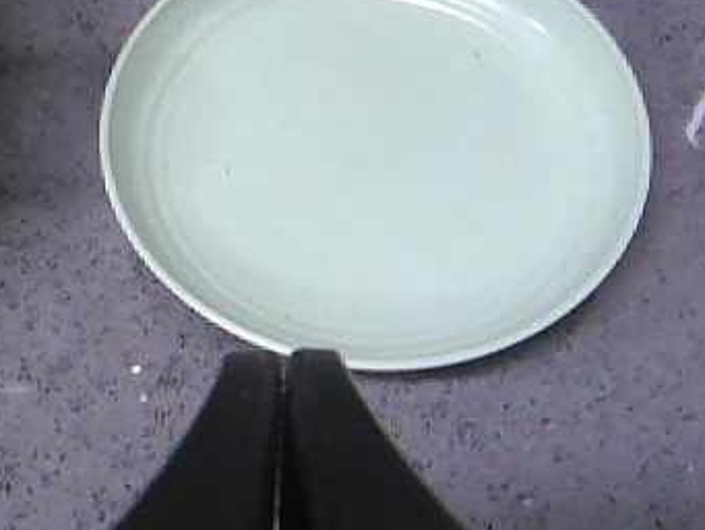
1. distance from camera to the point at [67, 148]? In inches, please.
Roughly 15.6 inches
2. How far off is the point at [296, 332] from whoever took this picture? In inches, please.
Roughly 13.5 inches
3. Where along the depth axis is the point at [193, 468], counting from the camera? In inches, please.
Roughly 3.6 inches
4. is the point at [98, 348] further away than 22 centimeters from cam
Yes
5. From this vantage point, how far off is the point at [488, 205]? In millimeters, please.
Roughly 378 millimeters
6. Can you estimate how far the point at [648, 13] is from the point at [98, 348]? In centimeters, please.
Roughly 26.4 centimeters
